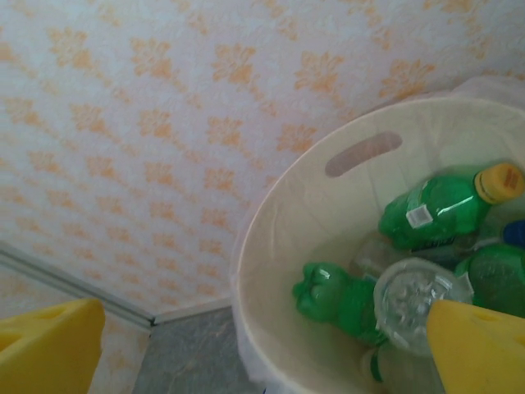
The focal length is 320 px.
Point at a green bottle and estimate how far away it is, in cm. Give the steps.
Position in the image: (334, 297)
Endpoints: (334, 324), (355, 277)
Apparent span = sqrt((355 - 334)**2 + (324 - 277)**2) = 51 px
Physical span ~ 5.3 cm
Distance = focal length * physical span / apparent span = 320 * 5.3 / 51 = 33.3 cm
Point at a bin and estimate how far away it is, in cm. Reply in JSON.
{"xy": [329, 200], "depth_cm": 39.0}
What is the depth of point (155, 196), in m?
0.539
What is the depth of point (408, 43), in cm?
31.7
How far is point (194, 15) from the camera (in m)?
0.320
